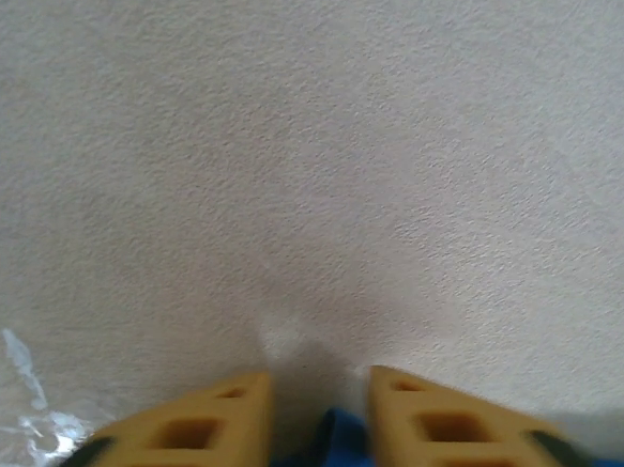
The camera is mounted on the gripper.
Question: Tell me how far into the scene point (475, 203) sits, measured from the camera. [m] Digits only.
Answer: 0.097

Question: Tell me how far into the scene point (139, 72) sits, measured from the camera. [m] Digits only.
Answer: 0.076

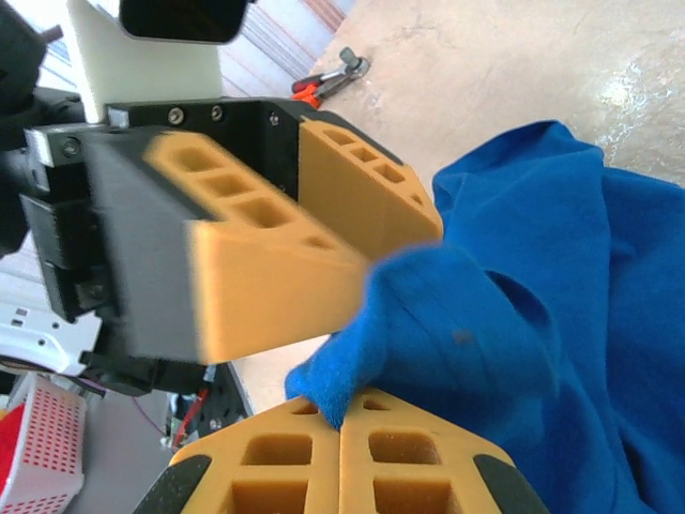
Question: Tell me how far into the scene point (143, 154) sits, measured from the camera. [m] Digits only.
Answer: 0.093

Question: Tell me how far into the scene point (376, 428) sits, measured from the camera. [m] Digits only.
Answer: 0.072

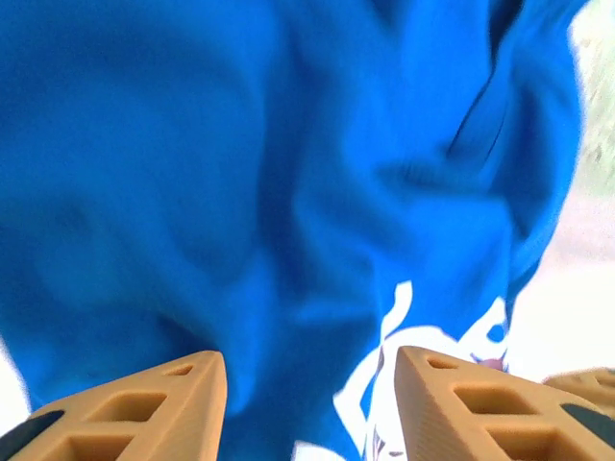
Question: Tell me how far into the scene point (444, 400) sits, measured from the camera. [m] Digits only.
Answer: 0.065

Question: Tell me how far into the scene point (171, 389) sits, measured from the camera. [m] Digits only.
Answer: 0.071

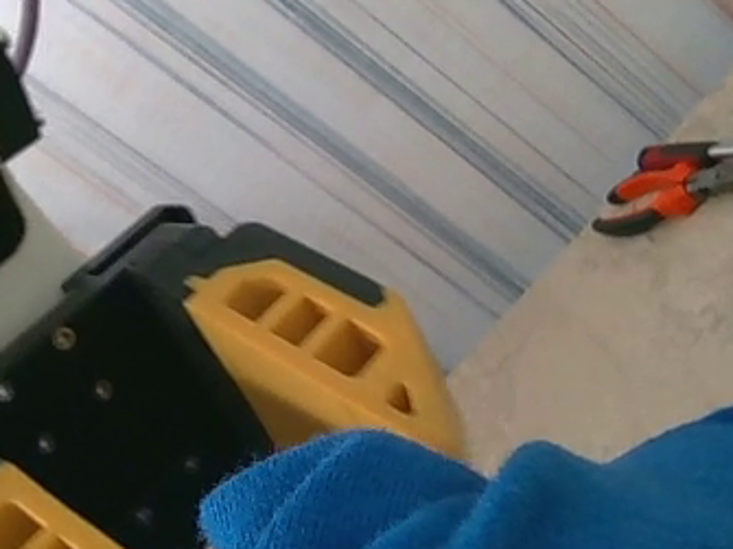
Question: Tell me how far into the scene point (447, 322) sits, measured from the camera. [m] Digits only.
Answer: 0.826

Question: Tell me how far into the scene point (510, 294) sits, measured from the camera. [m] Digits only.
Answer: 0.819

